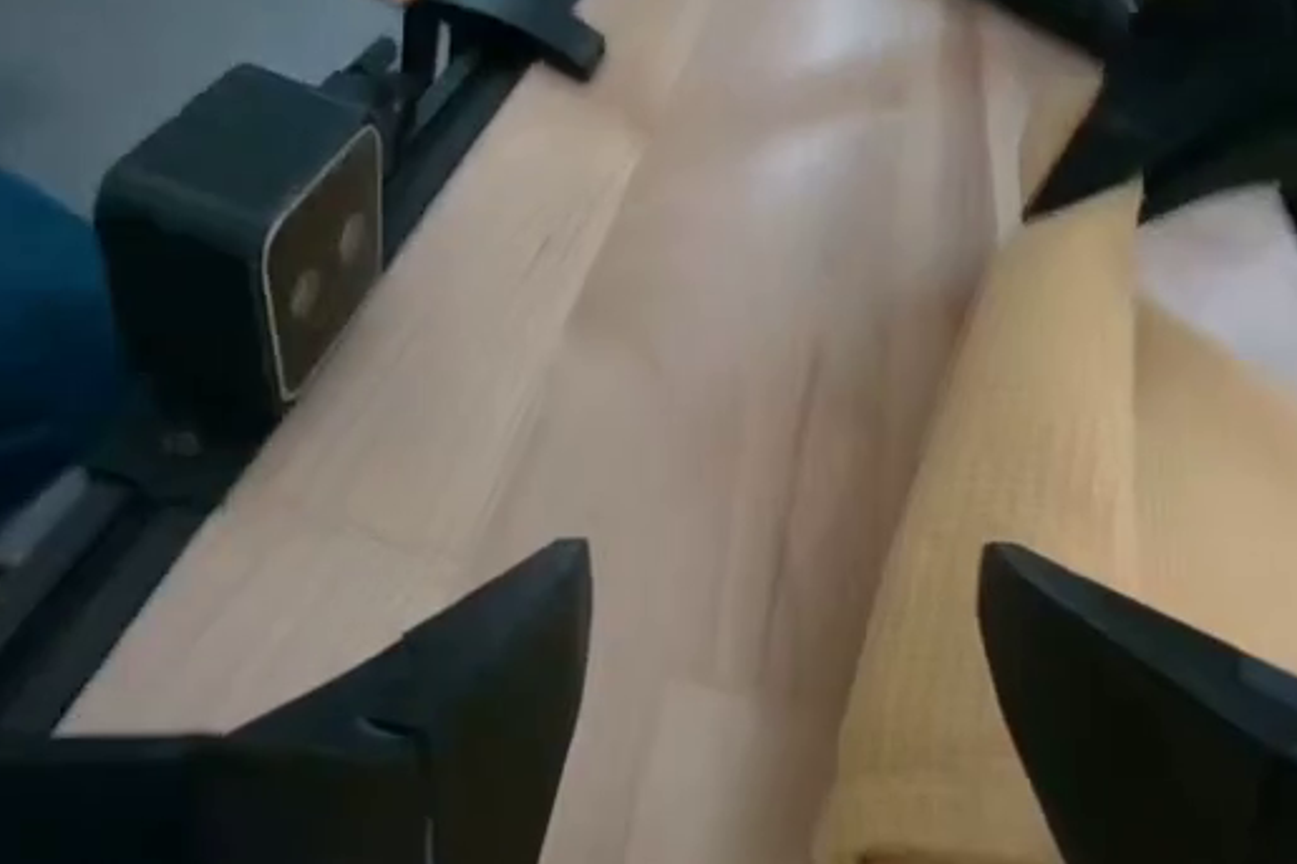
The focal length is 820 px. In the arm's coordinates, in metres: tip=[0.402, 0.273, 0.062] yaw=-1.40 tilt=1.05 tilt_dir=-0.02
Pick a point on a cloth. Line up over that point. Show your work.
Cloth: pixel (1121, 454)
Spot straight below the gripper: (658, 724)
Offset right in the picture ≈ 0.102 m
Offset up in the picture ≈ 0.062 m
Picture right, in the arm's axes = (cos(yaw), sin(yaw)) = (cos(-1.40), sin(-1.40)) = (0.170, -0.985)
Picture up, in the arm's axes = (-sin(yaw), cos(yaw)) = (0.985, 0.170)
Move = offset right · picture right + offset up · picture up = 0.102 · (0.170, -0.985) + 0.062 · (0.985, 0.170) = (0.078, -0.090) m
Goal = tip + move = (0.402, 0.273) + (0.078, -0.090) = (0.480, 0.183) m
Length of the move = √(0.078² + (-0.090)²) = 0.119 m
Already lined up (within 0.02 m)? 0.119 ≥ 0.02, so no
